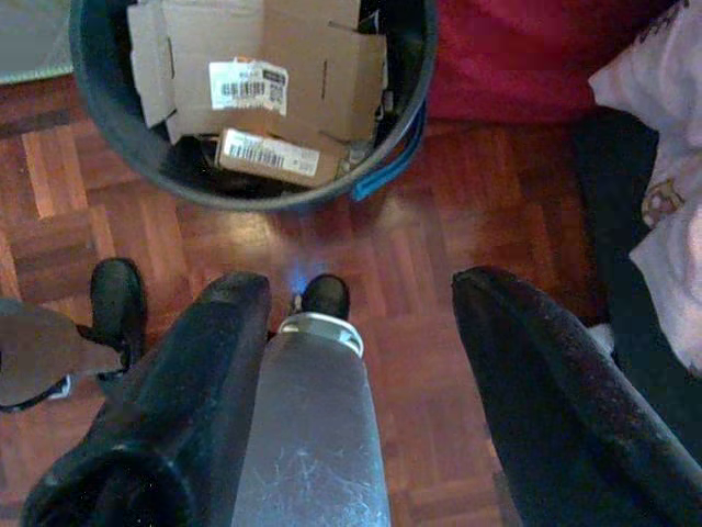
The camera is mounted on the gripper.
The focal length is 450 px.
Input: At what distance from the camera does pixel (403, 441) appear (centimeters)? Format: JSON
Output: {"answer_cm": 66.4}
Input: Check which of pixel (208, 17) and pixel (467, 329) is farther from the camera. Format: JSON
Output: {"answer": "pixel (208, 17)"}
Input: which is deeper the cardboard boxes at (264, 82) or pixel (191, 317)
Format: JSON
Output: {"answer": "cardboard boxes at (264, 82)"}
